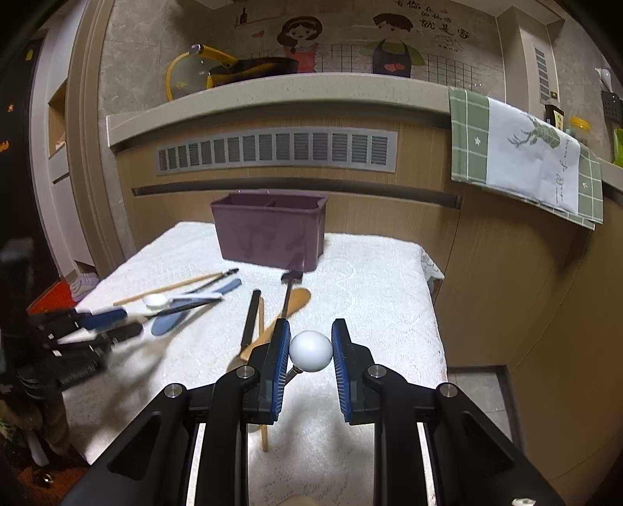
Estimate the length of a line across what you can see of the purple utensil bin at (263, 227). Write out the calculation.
Real span ≈ 13.6 cm
Edge pixels: (263, 265), (270, 189)
Span in the image = √((270 − 263)² + (265 − 189)²) = 76 px
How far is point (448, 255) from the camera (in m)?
0.47
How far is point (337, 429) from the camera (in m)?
0.17
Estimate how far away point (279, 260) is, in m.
0.39
